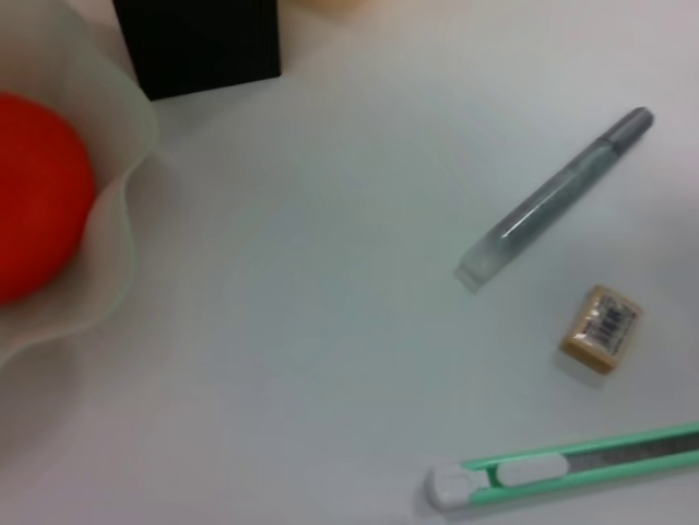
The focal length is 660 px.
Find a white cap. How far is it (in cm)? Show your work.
Location: (450, 486)
Edge pixels: (426, 491), (490, 482)
Apparent size = sqrt((490 - 426)^2 + (491 - 482)^2) = 65 px
True size: about 2.4 cm
Depth = focal length * true size / apparent size = 660 * 2.4 / 65 = 24.4 cm
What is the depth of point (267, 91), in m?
0.34
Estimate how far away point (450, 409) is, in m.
0.28
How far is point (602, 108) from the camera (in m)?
0.35
